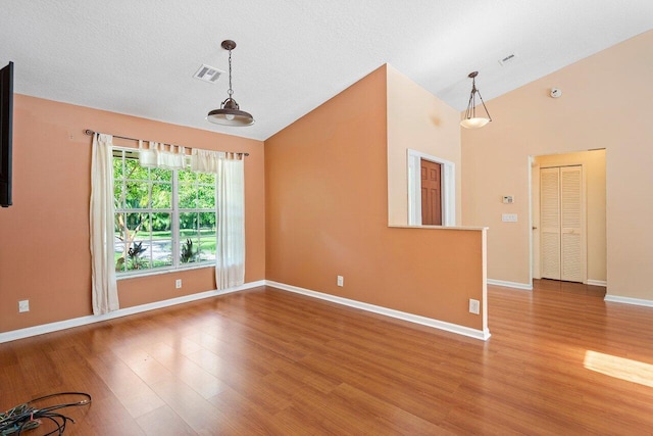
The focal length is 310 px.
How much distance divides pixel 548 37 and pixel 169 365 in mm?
5339

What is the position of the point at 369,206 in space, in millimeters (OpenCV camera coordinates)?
(554, -143, 3957)

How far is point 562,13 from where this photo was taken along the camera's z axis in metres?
3.29

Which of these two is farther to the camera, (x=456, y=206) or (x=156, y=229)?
(x=456, y=206)

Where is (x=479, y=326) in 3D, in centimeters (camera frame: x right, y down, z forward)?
(150, 106, 305)

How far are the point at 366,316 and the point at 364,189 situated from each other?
1.58m

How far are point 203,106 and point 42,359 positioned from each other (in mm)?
3076

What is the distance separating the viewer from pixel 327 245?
4.46 m

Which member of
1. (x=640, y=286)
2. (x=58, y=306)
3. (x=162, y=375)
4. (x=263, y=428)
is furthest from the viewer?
(x=640, y=286)

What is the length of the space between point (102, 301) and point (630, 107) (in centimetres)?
709

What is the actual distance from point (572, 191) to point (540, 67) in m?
2.24

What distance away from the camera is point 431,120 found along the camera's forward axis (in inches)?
185

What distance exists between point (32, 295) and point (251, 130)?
131 inches

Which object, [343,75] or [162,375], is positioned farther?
[343,75]

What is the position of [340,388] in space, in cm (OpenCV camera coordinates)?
(10, 122, 221)

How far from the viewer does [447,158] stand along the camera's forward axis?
16.9ft

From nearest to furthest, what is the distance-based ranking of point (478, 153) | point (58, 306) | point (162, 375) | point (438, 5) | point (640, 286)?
point (162, 375) < point (438, 5) < point (58, 306) < point (640, 286) < point (478, 153)

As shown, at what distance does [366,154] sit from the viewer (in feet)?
13.0

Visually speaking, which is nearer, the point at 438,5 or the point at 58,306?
the point at 438,5

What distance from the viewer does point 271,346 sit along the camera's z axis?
9.57ft

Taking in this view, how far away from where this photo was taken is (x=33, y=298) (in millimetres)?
3234

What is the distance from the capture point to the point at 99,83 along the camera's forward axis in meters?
3.21

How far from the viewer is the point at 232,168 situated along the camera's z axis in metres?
4.86
